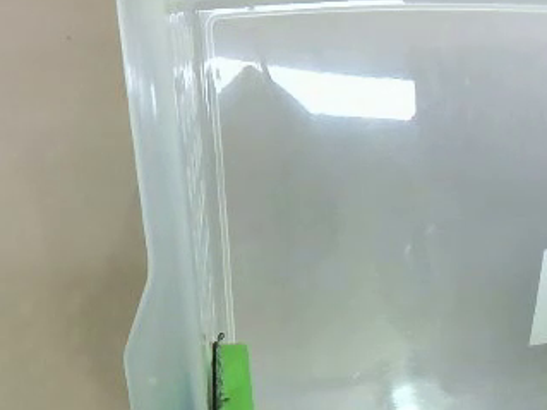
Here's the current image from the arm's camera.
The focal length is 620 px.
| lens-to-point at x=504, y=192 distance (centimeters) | 19.8 |
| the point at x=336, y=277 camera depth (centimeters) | 20.1 |
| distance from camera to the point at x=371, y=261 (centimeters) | 20.0 |
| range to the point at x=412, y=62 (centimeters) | 18.3 |
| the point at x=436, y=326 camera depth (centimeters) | 21.0 |
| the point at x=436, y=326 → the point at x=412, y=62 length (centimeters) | 9.0 |
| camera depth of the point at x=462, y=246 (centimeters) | 20.2 |
